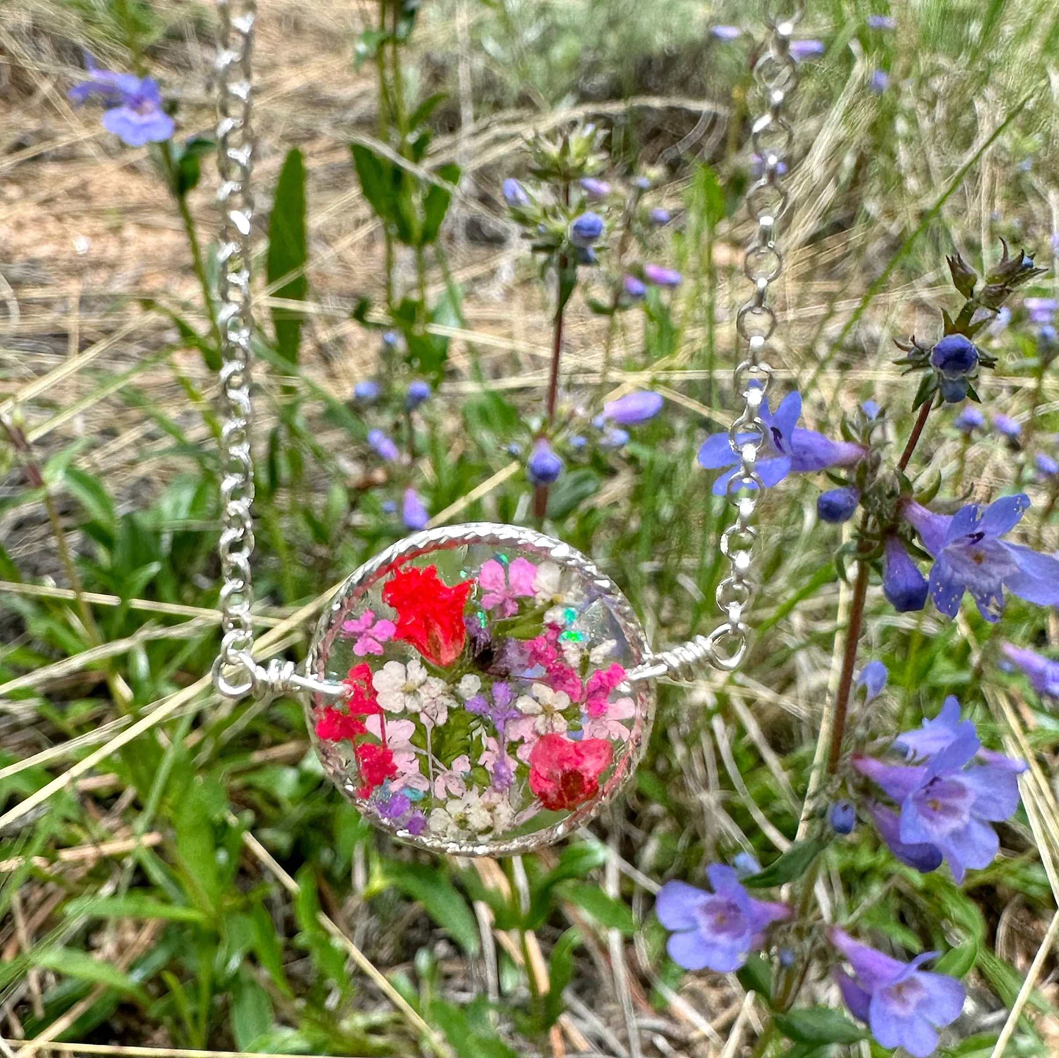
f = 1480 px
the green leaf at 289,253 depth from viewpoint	23.8cm
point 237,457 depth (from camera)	14.1cm
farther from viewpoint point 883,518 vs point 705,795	Point 705,795
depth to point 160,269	29.9cm
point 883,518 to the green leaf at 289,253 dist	13.3cm
